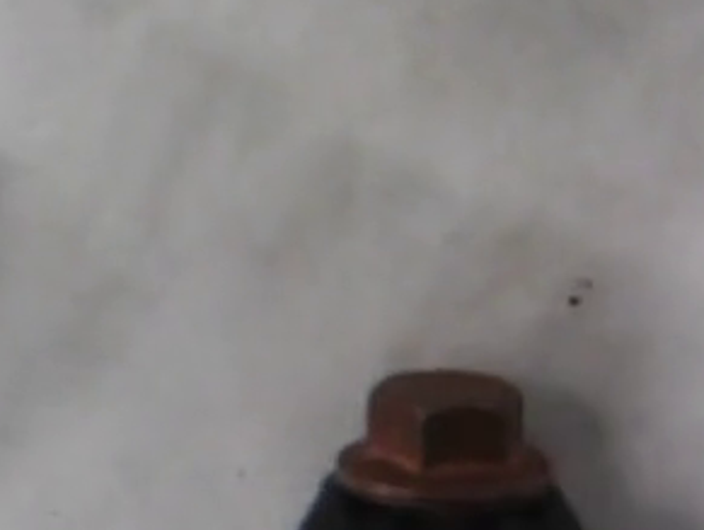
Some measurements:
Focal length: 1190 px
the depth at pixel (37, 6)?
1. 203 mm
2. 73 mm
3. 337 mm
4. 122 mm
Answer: 4
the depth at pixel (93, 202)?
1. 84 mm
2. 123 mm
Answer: 2
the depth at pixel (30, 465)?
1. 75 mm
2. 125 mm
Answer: 2
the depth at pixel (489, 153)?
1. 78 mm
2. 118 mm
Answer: 2
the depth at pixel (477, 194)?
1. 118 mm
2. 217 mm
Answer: 1
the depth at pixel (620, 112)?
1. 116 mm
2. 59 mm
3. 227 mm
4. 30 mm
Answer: 1
